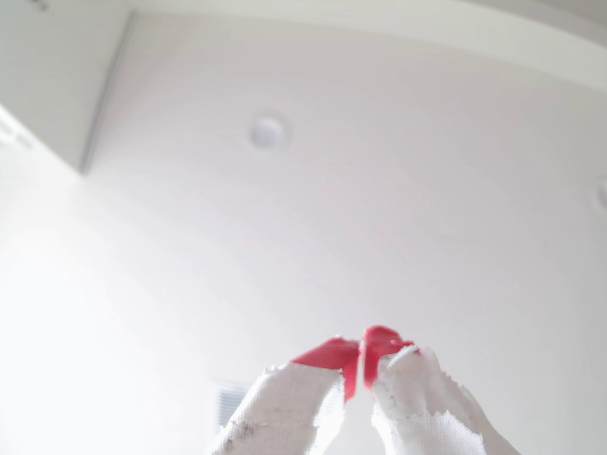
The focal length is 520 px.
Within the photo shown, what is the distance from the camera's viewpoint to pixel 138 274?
0.976 metres

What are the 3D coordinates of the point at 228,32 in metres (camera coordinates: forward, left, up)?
(1.078, 0.170, 0.436)

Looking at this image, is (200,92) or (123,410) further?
(200,92)

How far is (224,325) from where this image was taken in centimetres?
96.2

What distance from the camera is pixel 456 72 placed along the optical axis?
107.5 cm

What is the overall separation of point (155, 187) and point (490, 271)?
693 mm

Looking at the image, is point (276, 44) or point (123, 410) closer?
point (123, 410)

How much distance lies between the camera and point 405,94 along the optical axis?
1.059 meters

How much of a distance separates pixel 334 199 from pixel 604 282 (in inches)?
25.23

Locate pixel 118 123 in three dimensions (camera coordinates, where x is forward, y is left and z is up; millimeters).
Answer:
(1031, 396, 224)

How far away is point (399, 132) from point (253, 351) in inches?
20.61

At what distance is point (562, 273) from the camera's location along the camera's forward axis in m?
0.994

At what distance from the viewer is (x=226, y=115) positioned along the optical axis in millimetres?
1039

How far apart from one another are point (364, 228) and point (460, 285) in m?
0.222

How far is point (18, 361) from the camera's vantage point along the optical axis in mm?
934

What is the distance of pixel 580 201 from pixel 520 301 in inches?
11.09

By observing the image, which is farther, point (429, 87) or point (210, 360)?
point (429, 87)

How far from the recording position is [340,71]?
106.4 cm

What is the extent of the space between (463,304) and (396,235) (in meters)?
0.192

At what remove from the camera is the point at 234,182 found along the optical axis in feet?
3.323

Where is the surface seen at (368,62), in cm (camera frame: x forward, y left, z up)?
(107.1, -13.9, 35.9)
